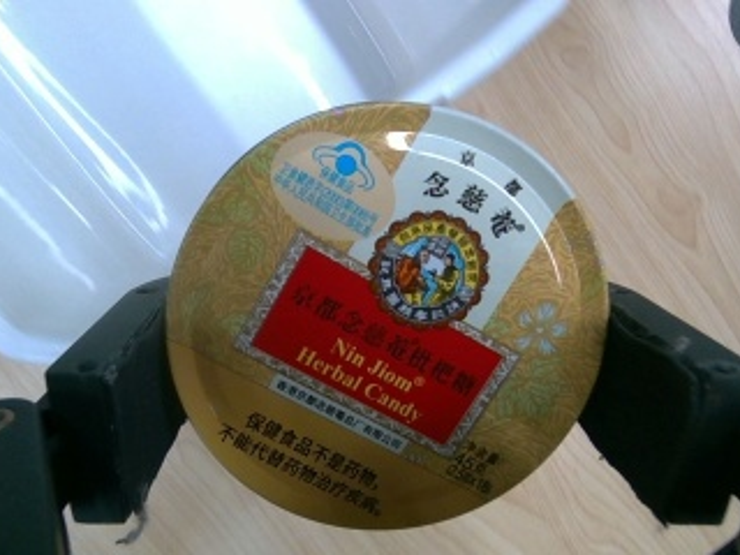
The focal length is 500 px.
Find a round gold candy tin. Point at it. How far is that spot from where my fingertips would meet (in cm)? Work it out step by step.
Where the fingertips would meet: pixel (374, 306), depth ≈ 11.2 cm
Round gold candy tin: pixel (387, 294), depth ≈ 7.5 cm
Ahead = object depth - fingertip depth = 7.5 - 11.2 = -3.7 cm
Right of the fingertips ≈ -0.1 cm
Down from the fingertips ≈ -0.4 cm
Distance = √(ahead² + right² + down²) = √((-3.7)² + (-0.1)² + (-0.4)²) = 3.7 cm
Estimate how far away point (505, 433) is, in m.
0.080
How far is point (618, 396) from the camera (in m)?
0.080
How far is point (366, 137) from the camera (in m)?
0.072
